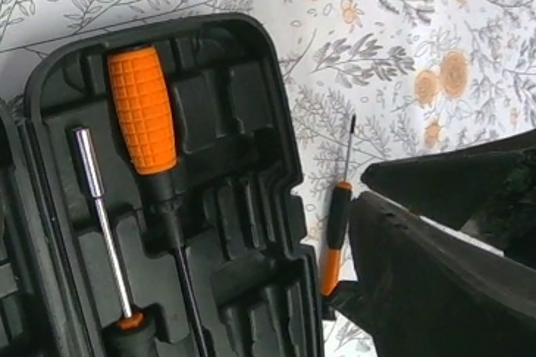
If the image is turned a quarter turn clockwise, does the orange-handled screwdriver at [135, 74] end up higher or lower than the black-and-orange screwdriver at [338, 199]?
higher

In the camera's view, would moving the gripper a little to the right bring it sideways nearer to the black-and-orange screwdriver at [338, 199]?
yes

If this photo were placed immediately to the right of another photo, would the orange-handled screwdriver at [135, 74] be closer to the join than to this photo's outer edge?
yes

